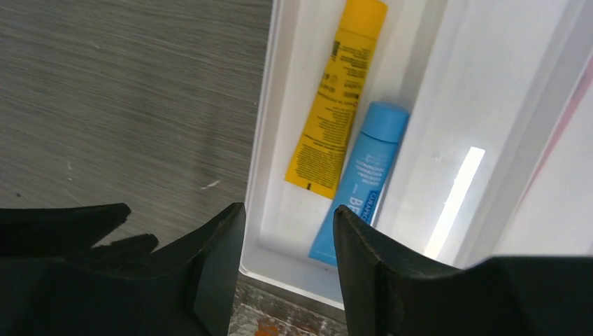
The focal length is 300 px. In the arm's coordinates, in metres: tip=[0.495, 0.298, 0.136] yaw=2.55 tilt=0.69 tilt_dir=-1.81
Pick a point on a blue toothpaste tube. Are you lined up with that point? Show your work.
Blue toothpaste tube: pixel (377, 143)
Spot straight below the gripper: (324, 165)
Gap right in the picture ~ 0.041 m
Gap up in the picture ~ 0.022 m
Picture right, in the arm's axes = (cos(yaw), sin(yaw)) = (cos(2.55), sin(2.55)) = (-0.830, 0.558)
Picture up, in the arm's axes = (-sin(yaw), cos(yaw)) = (-0.558, -0.830)
Move = gap right * picture right + gap up * picture up = 0.041 * (-0.830, 0.558) + 0.022 * (-0.558, -0.830) = (-0.046, 0.005) m
New position = tip + move = (0.495, 0.298) + (-0.046, 0.005) = (0.449, 0.303) m
Distance to move = sqrt((-0.046)**2 + 0.005**2) = 0.046 m
Lined up (within 0.02 m)? 0.046 >= 0.02, so no
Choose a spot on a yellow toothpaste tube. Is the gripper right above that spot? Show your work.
Yellow toothpaste tube: pixel (314, 171)
Spot straight below the gripper: (324, 165)
Gap right in the picture ~ -0.009 m
Gap up in the picture ~ -0.007 m
Picture right, in the arm's axes = (cos(yaw), sin(yaw)) = (cos(2.55), sin(2.55)) = (-0.830, 0.558)
Picture up, in the arm's axes = (-sin(yaw), cos(yaw)) = (-0.558, -0.830)
Move = gap right * picture right + gap up * picture up = -0.009 * (-0.830, 0.558) + (-0.007) * (-0.558, -0.830) = (0.011, 0.001) m
New position = tip + move = (0.495, 0.298) + (0.011, 0.001) = (0.506, 0.299) m
Distance to move = sqrt(0.011**2 + 0.001**2) = 0.011 m
Lined up (within 0.02 m)? 0.011 < 0.02, so yes
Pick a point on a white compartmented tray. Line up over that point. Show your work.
White compartmented tray: pixel (478, 61)
Spot straight below the gripper: (324, 165)
Gap right in the picture ~ 0.105 m
Gap up in the picture ~ 0.078 m
Picture right, in the arm's axes = (cos(yaw), sin(yaw)) = (cos(2.55), sin(2.55)) = (-0.830, 0.558)
Picture up, in the arm's axes = (-sin(yaw), cos(yaw)) = (-0.558, -0.830)
Move = gap right * picture right + gap up * picture up = 0.105 * (-0.830, 0.558) + 0.078 * (-0.558, -0.830) = (-0.131, -0.006) m
New position = tip + move = (0.495, 0.298) + (-0.131, -0.006) = (0.364, 0.292) m
Distance to move = sqrt((-0.131)**2 + (-0.006)**2) = 0.131 m
Lined up before moving (within 0.02 m)? 0.131 >= 0.02, so no
